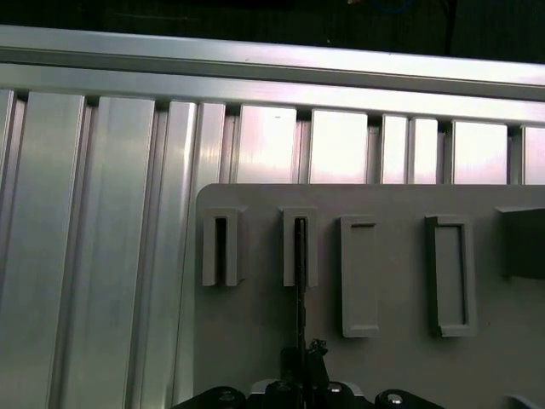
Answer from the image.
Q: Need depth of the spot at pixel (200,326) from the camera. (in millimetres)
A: 172 mm from the camera.
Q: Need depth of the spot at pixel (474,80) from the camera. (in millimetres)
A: 189 mm from the camera.
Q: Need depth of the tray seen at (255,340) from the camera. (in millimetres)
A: 171 mm from the camera.
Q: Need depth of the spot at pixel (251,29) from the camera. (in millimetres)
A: 1017 mm from the camera.
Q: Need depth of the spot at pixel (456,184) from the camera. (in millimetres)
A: 179 mm from the camera.
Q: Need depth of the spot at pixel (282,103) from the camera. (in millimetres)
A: 186 mm from the camera.
